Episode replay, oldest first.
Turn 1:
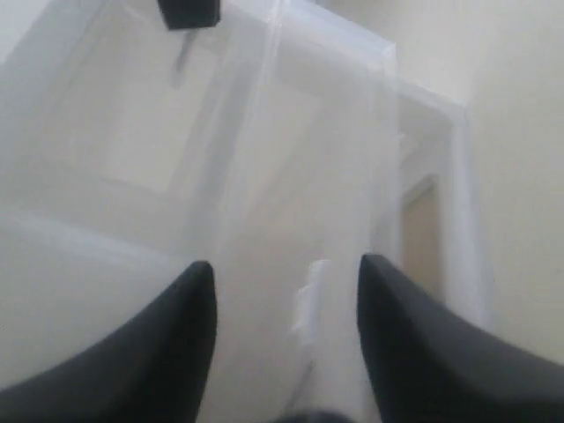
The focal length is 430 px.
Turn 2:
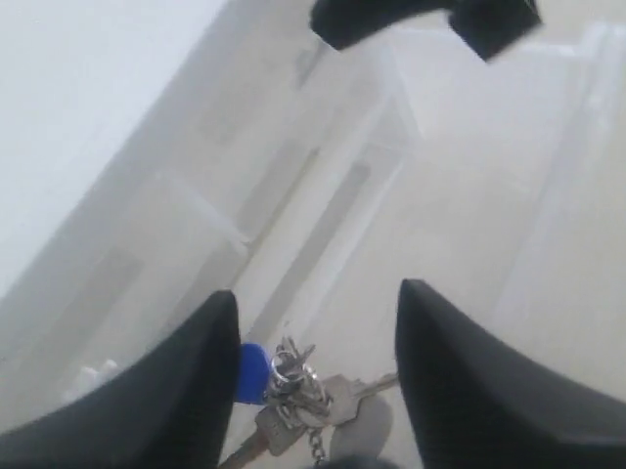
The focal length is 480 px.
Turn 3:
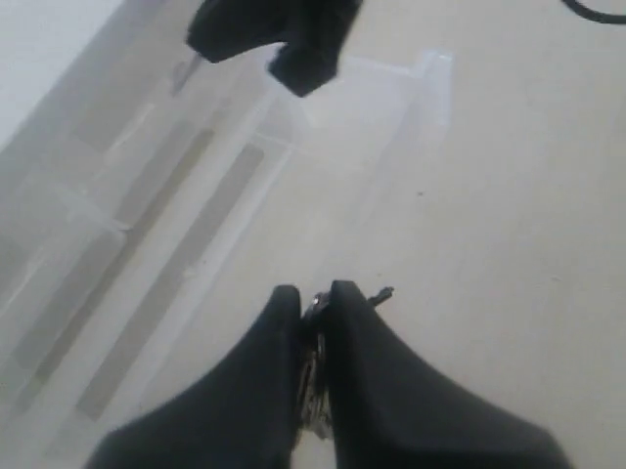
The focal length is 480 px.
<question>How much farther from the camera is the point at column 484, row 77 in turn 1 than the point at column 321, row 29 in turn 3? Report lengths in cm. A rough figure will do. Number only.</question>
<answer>9</answer>
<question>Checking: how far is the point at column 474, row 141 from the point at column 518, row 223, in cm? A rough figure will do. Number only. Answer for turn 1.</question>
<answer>7</answer>
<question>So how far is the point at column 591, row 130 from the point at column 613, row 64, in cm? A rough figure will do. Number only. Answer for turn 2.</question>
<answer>6</answer>
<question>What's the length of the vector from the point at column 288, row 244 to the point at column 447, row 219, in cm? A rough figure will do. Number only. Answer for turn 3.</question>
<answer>13</answer>
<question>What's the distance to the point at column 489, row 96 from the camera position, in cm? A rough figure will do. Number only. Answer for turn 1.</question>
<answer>27</answer>
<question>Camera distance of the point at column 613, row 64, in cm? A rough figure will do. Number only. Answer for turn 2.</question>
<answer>37</answer>
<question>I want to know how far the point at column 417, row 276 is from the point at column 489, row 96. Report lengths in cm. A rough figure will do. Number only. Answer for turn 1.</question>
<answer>12</answer>
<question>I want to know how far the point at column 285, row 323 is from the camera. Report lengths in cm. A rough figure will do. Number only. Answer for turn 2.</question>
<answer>38</answer>
